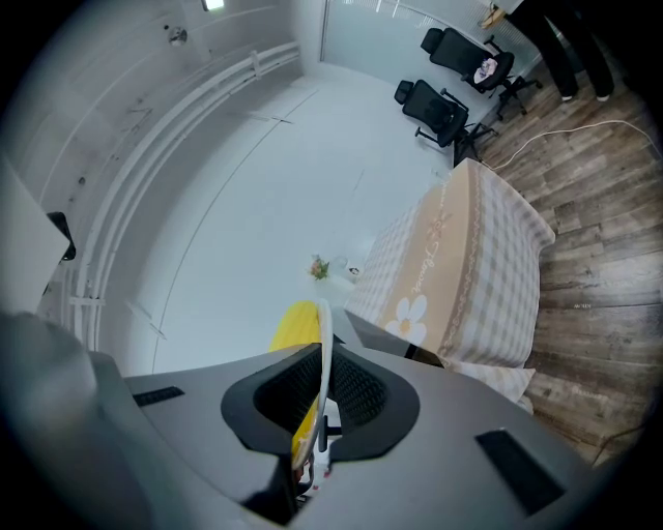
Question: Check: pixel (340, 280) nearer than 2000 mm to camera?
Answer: Yes

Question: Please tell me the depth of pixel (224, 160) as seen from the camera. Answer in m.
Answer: About 1.069 m

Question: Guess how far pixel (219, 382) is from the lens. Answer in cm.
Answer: About 5.1 cm

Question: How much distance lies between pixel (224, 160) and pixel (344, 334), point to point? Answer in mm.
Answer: About 1758 mm

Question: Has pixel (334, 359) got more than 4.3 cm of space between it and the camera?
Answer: Yes

